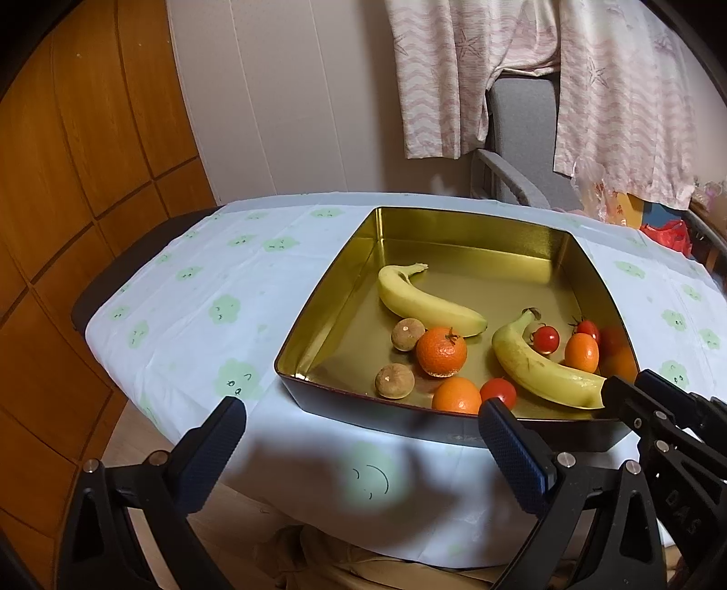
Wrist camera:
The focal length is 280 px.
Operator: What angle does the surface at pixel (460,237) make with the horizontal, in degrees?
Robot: 85 degrees.
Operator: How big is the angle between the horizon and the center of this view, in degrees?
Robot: 39 degrees.
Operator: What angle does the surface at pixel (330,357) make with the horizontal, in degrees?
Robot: 6 degrees.
